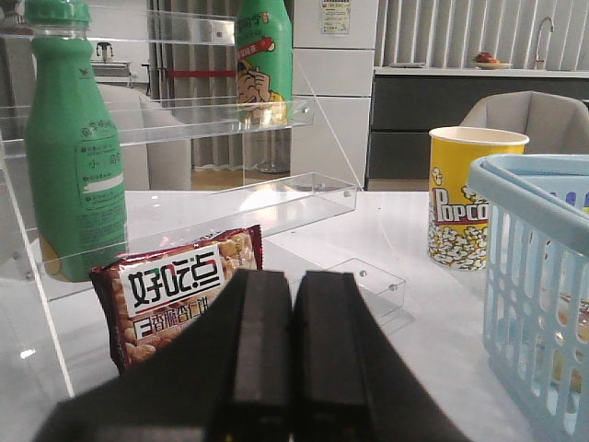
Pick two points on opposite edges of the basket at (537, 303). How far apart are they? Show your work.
Real span ≈ 22.0 cm
Edges: (528, 155), (528, 416)
Apparent span = 416 - 155 = 261 px
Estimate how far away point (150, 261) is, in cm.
33.1
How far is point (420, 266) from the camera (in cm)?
61.5
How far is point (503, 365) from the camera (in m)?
0.390
